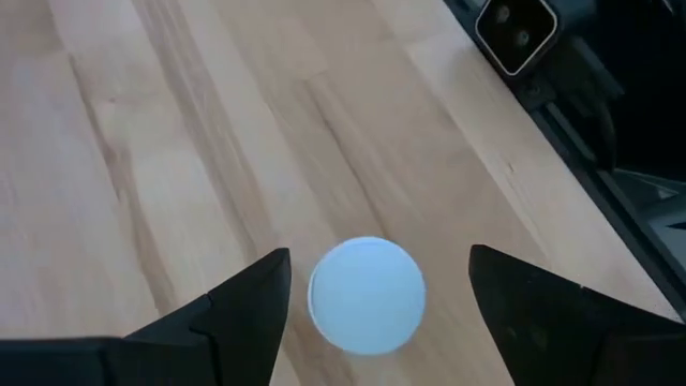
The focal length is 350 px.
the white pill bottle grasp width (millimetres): 35
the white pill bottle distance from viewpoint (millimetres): 103
